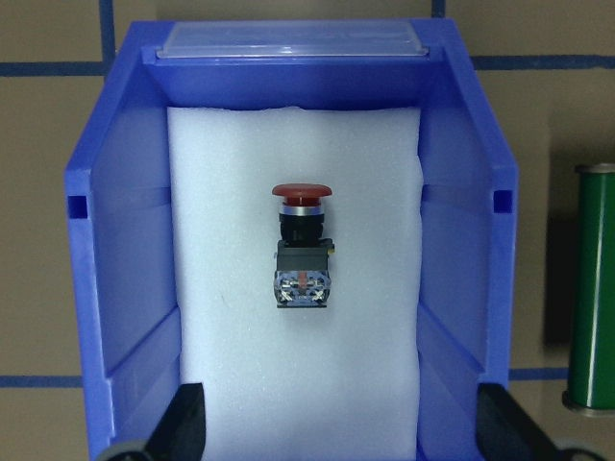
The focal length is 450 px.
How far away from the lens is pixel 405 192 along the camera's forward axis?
0.30 m

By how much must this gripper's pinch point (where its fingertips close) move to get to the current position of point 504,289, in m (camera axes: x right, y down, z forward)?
(0.077, -0.031, 0.044)

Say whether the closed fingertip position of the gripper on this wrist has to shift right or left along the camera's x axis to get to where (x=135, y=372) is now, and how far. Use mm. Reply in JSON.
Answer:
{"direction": "left", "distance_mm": 106}

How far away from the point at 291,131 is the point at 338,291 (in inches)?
4.54

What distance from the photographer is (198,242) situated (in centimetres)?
30.8

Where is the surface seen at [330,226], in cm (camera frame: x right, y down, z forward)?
(1.4, -0.4, 30.8)

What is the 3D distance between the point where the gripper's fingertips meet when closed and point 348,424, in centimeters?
18.5

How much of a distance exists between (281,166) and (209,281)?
95 millimetres

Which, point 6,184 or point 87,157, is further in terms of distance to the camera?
point 6,184

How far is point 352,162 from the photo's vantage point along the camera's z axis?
0.991 feet

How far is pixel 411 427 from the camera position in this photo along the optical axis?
32.4 centimetres

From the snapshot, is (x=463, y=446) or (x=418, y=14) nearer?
(x=463, y=446)

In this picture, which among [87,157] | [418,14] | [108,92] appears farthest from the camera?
[418,14]

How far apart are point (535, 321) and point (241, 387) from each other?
23.3 centimetres

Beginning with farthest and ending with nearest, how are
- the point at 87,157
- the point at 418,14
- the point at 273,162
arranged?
the point at 418,14 > the point at 273,162 > the point at 87,157

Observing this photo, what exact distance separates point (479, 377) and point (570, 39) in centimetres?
26.5

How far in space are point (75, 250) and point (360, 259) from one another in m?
0.18

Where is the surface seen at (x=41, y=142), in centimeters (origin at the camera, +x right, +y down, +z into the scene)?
(-19.7, -6.6, 32.7)

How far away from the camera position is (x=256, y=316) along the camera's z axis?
1.034 feet

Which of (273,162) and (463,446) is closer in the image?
(463,446)

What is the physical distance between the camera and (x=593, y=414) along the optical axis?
288 mm

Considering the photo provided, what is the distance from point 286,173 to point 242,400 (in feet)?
0.54

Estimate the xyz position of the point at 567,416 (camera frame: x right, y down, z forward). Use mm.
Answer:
(210, 151, 363)

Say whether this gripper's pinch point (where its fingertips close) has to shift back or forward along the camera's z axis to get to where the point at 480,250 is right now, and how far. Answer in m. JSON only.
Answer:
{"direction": "forward", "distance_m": 0.051}

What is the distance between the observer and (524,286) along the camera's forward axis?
34.8 centimetres

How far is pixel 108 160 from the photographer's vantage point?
8.49 inches

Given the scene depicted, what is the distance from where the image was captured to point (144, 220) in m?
0.26
